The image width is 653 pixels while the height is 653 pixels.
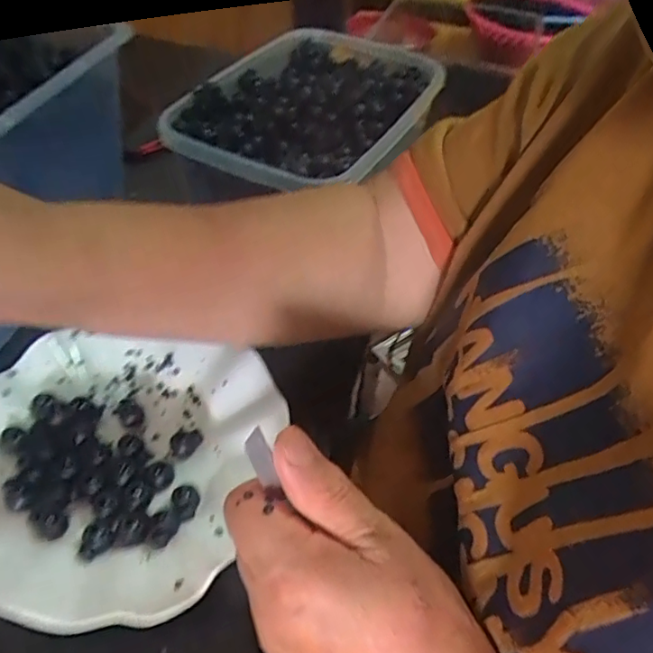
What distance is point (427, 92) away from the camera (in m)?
0.485

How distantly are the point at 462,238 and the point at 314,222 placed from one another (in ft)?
0.261

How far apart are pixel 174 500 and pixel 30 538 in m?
0.074

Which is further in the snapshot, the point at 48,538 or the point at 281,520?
the point at 48,538

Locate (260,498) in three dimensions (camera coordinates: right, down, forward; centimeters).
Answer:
(-2.6, 6.8, 22.7)

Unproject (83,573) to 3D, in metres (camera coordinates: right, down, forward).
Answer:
(-0.120, 0.122, 0.284)

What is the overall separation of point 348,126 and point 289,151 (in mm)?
54

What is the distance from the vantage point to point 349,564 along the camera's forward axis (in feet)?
0.698

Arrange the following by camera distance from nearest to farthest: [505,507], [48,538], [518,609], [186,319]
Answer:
[518,609]
[505,507]
[186,319]
[48,538]

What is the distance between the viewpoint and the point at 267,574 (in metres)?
0.211

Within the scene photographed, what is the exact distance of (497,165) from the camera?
0.283m

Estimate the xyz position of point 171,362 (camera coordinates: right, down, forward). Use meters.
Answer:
(-0.100, 0.023, 0.372)

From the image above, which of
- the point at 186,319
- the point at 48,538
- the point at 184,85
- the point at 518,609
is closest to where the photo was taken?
the point at 518,609

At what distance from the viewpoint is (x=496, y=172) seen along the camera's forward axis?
0.284 m

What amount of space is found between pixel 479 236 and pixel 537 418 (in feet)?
0.316

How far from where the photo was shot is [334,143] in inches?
18.95

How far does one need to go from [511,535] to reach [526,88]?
206mm

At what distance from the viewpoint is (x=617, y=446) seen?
219mm

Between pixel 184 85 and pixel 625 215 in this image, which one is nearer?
pixel 625 215

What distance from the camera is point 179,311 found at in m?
0.267

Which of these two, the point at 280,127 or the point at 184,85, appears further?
the point at 184,85

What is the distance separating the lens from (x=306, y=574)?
0.682 feet

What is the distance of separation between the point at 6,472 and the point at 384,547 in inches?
8.71
